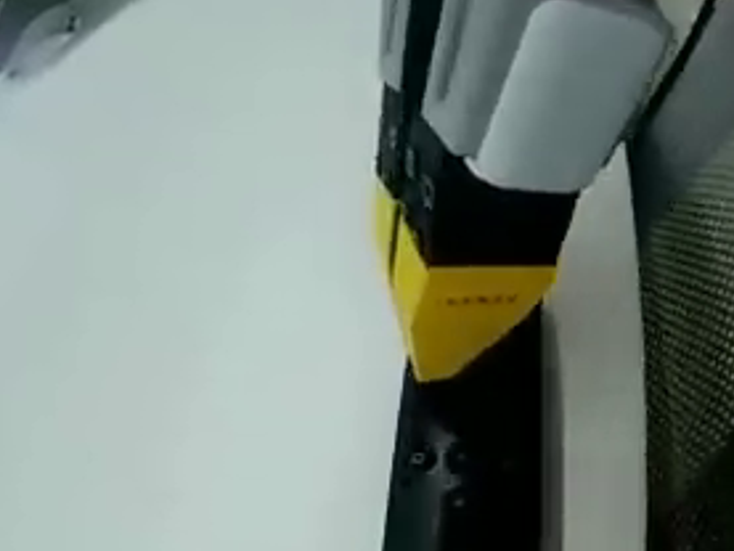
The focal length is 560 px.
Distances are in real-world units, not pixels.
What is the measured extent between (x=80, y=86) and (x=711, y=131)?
0.399 m

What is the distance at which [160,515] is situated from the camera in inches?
5.84

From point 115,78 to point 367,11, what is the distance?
0.589ft

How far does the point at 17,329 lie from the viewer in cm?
21.1

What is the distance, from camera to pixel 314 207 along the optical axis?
0.221 metres

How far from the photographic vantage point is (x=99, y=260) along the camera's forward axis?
0.743ft

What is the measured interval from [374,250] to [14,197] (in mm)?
233

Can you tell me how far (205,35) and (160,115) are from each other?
0.354 feet

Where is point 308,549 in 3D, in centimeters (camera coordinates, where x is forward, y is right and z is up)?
(13.6, -1.7, -7.1)

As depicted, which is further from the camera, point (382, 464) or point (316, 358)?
point (316, 358)

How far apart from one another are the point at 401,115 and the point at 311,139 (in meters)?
0.141

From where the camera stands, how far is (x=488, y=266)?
4.08 inches

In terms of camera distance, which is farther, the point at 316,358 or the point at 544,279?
the point at 316,358

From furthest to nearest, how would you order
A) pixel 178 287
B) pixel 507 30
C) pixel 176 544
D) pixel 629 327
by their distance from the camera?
pixel 178 287
pixel 629 327
pixel 176 544
pixel 507 30

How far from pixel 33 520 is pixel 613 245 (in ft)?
0.736

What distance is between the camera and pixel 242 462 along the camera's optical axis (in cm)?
15.6

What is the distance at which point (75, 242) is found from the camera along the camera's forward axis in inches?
9.44

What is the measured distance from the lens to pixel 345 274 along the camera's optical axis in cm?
19.6

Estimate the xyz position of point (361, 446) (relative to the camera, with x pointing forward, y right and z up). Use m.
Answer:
(0.153, -0.002, -0.048)

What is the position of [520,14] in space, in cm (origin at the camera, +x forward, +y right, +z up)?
(6.5, 1.8, 3.4)

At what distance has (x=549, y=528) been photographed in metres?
0.128

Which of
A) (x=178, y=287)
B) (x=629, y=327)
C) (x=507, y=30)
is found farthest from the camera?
(x=178, y=287)

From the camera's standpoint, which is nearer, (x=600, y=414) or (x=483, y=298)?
(x=483, y=298)
